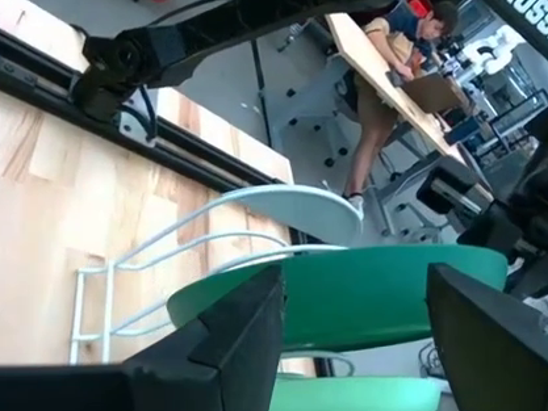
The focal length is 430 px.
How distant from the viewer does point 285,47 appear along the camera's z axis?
363.4 centimetres

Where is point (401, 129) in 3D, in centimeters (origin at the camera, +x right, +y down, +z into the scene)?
(107.9, -64.3, 349.9)

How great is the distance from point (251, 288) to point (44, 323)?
0.366 meters

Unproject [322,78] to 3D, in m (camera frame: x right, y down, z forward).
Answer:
(0.305, -0.787, 2.608)

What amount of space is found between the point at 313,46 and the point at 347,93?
155.9 cm

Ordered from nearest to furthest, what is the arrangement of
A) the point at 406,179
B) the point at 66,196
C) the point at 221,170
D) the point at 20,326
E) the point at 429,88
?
the point at 20,326 < the point at 66,196 < the point at 221,170 < the point at 429,88 < the point at 406,179

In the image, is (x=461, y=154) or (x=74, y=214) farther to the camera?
(x=461, y=154)

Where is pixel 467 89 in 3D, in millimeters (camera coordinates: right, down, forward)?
(1549, -928, 3266)

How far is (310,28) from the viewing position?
383.8 cm

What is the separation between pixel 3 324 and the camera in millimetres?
365

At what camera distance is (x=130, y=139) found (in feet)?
1.843

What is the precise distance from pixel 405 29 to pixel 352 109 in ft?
2.227

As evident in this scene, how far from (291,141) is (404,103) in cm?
76.7

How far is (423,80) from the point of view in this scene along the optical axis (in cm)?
251.3

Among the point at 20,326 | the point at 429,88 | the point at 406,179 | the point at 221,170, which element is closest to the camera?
the point at 20,326

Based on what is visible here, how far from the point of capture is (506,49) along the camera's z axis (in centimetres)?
302.9

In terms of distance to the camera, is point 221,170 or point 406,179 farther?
point 406,179

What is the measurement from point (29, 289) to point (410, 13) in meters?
3.049

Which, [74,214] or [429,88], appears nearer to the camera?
[74,214]

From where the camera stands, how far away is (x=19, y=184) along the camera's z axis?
0.442 m

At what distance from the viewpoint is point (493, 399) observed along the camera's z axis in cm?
6.9

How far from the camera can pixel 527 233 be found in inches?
11.90

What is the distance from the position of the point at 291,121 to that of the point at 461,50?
1.538 m
